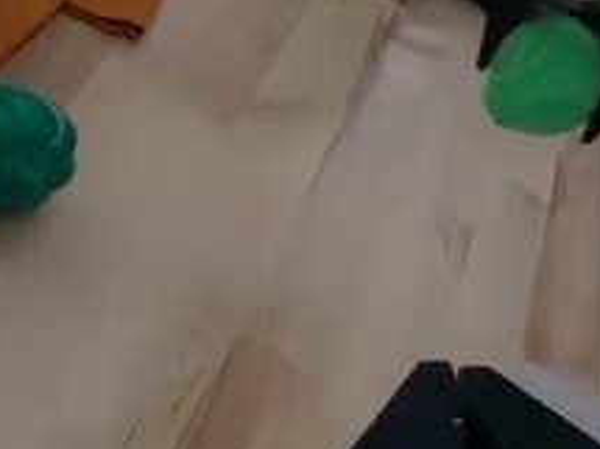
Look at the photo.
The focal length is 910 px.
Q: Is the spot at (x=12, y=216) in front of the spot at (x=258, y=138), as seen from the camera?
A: Yes
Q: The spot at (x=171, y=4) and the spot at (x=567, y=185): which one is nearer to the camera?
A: The spot at (x=171, y=4)
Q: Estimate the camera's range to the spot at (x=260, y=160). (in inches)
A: 17 inches
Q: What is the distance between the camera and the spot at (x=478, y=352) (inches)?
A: 17 inches
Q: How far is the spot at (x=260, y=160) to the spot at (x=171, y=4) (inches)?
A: 4 inches
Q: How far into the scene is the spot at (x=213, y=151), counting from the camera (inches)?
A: 17 inches
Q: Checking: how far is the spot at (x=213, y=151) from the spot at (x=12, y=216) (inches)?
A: 4 inches
